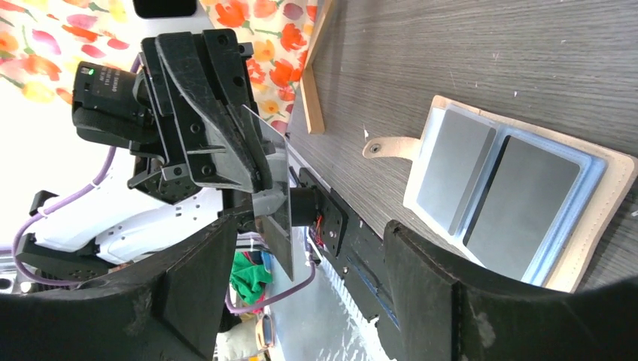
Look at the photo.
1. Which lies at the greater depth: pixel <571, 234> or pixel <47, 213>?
Pixel <47, 213> sits farther back.
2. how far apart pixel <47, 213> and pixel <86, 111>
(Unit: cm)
Straight line: 21.7 cm.
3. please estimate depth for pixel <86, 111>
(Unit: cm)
The depth is 26.4 cm.
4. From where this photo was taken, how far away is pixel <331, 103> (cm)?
It's 48.9 cm away.
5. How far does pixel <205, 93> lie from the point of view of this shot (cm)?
About 19.9 cm.
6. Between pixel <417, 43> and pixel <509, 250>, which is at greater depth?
Pixel <417, 43> lies farther out.
